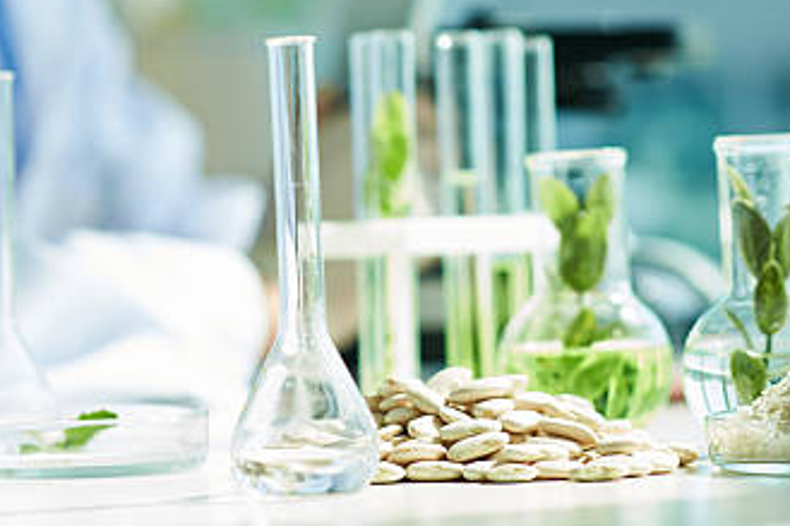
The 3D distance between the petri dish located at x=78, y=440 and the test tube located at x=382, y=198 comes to 16.6 centimeters.
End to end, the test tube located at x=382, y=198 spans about 14.2 centimeters.
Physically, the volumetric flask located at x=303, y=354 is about 15.8 centimeters in length.
